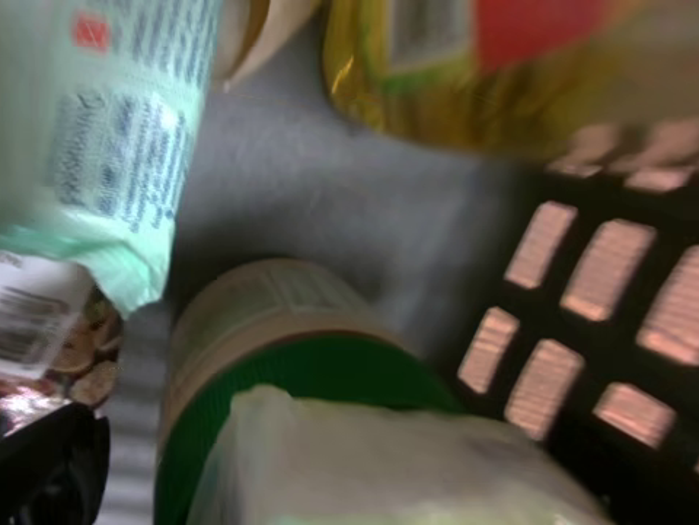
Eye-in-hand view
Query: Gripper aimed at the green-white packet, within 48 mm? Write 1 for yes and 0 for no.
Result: 0
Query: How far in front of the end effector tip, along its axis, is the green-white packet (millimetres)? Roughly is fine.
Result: 6 mm
